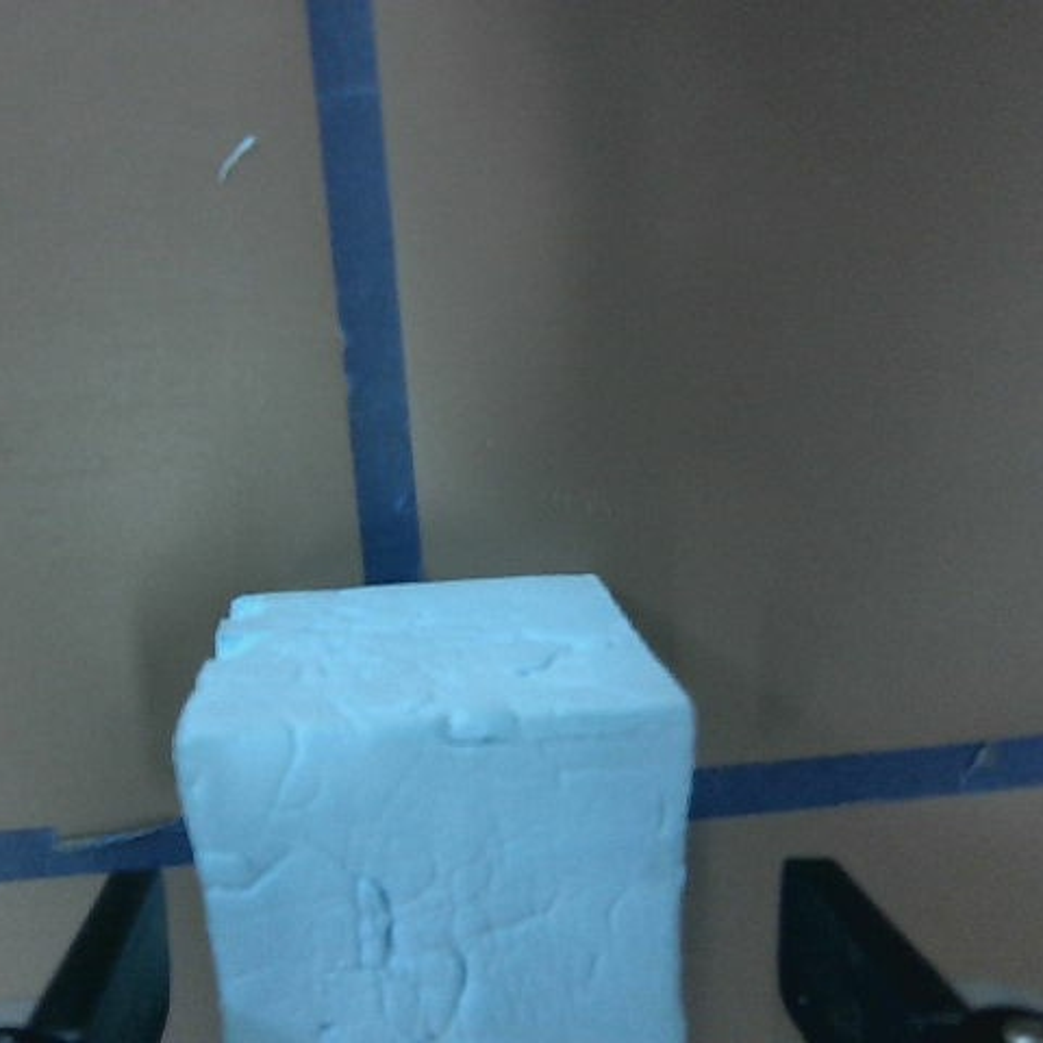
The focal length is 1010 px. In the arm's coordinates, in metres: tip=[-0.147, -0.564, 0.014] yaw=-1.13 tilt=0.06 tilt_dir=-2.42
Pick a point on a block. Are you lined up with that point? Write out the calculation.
Block: pixel (433, 776)
Spot straight below the gripper: (456, 829)
Error right in the picture ≈ -0.007 m
Error up in the picture ≈ 0.037 m
Picture right, in the arm's axes = (cos(yaw), sin(yaw)) = (cos(-1.13), sin(-1.13)) = (0.427, -0.904)
Picture up, in the arm's axes = (-sin(yaw), cos(yaw)) = (0.904, 0.427)
Move = error right · picture right + error up · picture up = -0.007 · (0.427, -0.904) + 0.037 · (0.904, 0.427) = (0.030, 0.022) m
New position = tip + move = (-0.147, -0.564) + (0.030, 0.022) = (-0.117, -0.542) m
Distance to move = √(0.030² + 0.022²) = 0.037 m
Lined up (within 0.02 m)? 0.037 ≥ 0.02, so no
